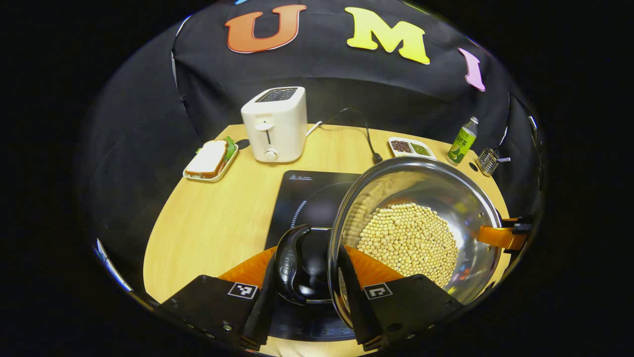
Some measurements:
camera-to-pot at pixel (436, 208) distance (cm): 20.0
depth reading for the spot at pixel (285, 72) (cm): 39.0
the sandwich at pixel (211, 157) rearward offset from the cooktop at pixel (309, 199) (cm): 7.1
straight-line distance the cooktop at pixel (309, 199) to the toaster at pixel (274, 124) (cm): 17.1
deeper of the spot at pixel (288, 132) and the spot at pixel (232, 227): spot at pixel (288, 132)
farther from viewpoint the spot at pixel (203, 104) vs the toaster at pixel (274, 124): spot at pixel (203, 104)
